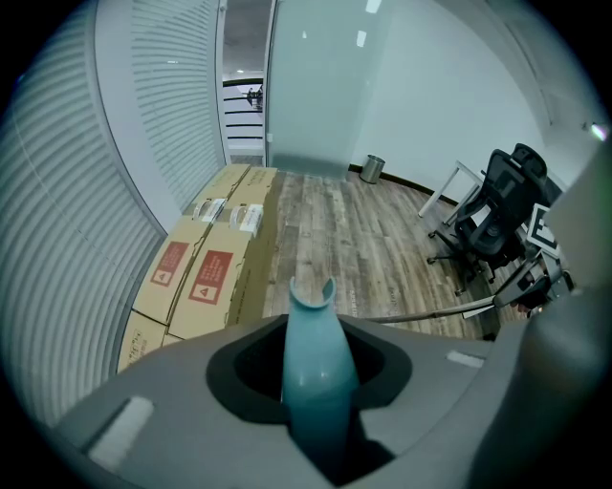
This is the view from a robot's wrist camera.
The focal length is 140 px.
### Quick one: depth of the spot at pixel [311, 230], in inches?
I'd say 39.9 in.

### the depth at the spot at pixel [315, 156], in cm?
The depth is 138.3 cm.

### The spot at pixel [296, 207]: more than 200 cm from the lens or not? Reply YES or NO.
NO

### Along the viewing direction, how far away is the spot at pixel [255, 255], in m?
Looks like 0.420 m.

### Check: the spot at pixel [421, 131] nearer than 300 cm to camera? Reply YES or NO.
YES

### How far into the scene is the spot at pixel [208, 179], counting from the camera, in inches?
Somewhere near 21.6 in.

